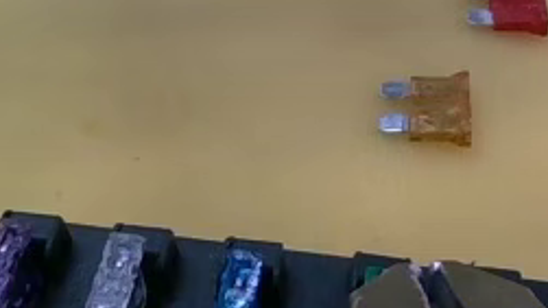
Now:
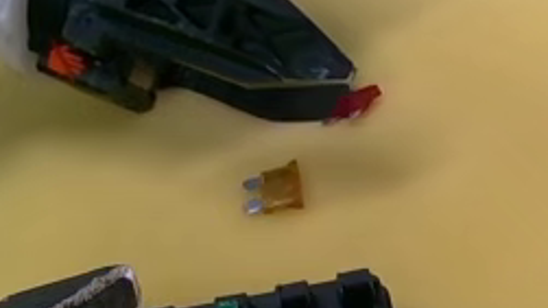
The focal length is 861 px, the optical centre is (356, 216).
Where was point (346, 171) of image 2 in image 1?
[535, 112]
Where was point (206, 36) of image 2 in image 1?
moved
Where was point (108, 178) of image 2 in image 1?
[192, 13]
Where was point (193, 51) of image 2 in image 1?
moved
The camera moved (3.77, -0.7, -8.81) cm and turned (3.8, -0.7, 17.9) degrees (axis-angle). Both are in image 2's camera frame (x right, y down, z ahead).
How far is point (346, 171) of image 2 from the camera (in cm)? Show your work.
Match in image 1: (535, 112)
Lens distortion: small
Without the rotation = (535, 112) rotated by (-3.8, 0.7, -17.9) degrees = (513, 117)
Shift in x = 513 - 346 = 167 px
Pixels from centre = 513 - 356 = 157 px
Depth = (focal length · move right - pixels from centre · move ahead) / shift = (861 · 3.77 - 157 · (-8.81)) / 167 = (3245.97 - (-1383.17)) / 167 = 4629.14 / 167 = 27.7 cm
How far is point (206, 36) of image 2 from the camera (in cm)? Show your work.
Match in image 1: it moved, so can't triangulate
Estimated depth ≈ 27.1 cm
